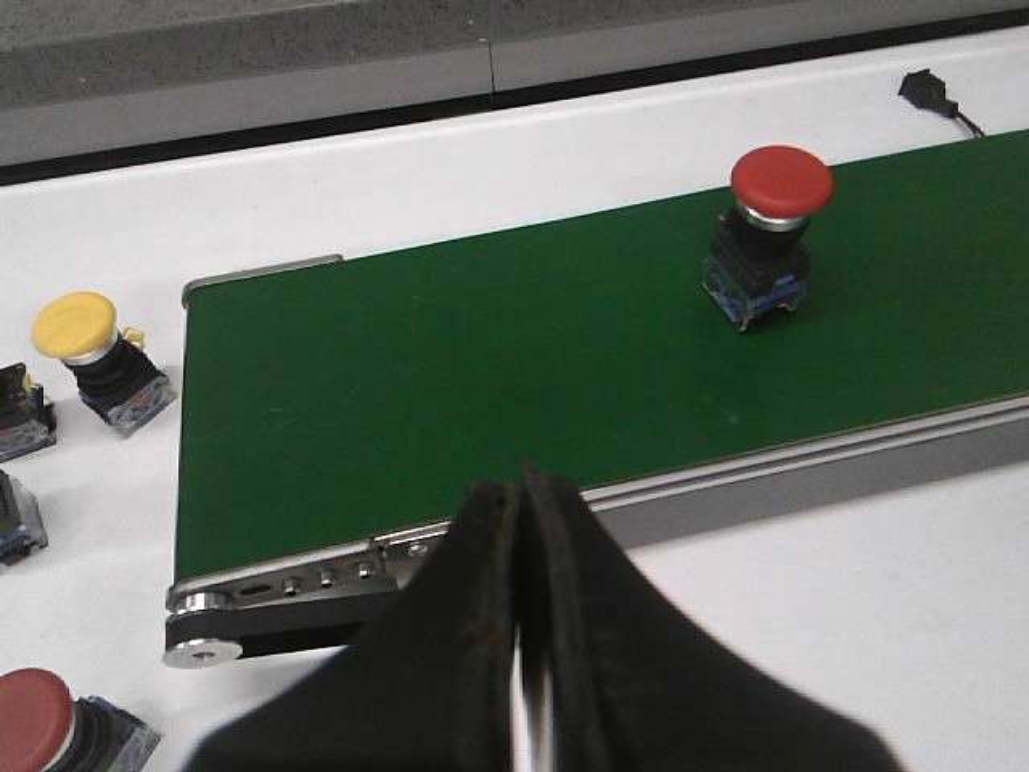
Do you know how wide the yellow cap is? Side to side, the width of the yellow cap is about 3.6 cm.
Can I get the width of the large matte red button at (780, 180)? To grasp the large matte red button at (780, 180), the gripper must open about 3.7 cm.
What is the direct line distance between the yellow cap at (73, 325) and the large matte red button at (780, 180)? In the real scene, the yellow cap at (73, 325) and the large matte red button at (780, 180) are separated by 31.7 cm, point to point.
